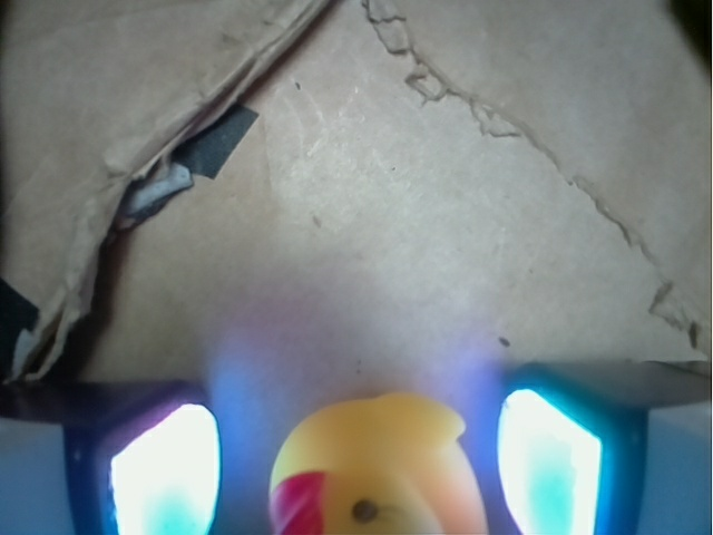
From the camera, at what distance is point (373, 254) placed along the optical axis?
0.209 feet

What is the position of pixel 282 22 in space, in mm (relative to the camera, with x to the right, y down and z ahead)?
(-10, -43, 61)

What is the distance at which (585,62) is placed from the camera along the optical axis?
64 millimetres

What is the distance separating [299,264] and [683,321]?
71mm

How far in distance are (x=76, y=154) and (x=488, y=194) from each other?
0.072m

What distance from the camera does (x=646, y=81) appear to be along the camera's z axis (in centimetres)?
6.4

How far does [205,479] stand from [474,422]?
0.047 metres

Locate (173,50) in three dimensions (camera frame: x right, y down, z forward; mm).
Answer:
(-29, -39, 62)

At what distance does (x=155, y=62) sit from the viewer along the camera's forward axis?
0.203 ft

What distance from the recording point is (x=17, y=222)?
2.40 inches

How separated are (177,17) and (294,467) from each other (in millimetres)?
82

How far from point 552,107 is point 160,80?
0.070m

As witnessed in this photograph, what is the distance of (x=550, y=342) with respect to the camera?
63 millimetres

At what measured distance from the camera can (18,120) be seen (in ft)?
0.201

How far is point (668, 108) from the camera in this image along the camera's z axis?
6.3 centimetres

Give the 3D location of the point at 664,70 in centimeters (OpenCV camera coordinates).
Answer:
(6.4, -4.0, 6.4)

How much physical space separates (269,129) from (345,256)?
0.026m

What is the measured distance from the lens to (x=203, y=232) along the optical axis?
63 millimetres
